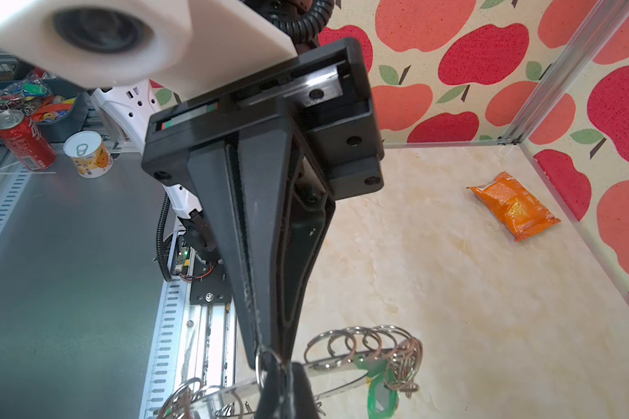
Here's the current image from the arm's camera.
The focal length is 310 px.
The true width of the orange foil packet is 0.080 meters.
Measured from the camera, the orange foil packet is 0.618 meters away.
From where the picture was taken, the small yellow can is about 0.662 meters away.
